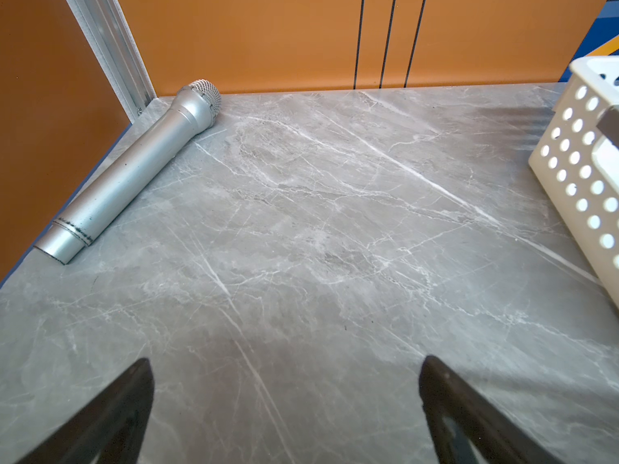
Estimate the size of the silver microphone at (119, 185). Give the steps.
True size ≈ 22.4 cm
Edge pixels: (50, 256), (215, 87)
Size in pixels = √((215 − 50)² + (256 − 87)²) = 236 px
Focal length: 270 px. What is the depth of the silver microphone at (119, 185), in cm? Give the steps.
Depth = focal length × true size ÷ size in pixels = 270 × 22.4 ÷ 236 = 25.6 cm
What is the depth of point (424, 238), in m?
0.211
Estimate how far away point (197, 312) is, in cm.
18.9
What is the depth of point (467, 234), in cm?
21.0
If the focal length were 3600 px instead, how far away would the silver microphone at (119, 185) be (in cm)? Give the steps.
Depth = focal length × true size ÷ size in pixels = 3600 × 22.4 ÷ 236 = 341.7 cm
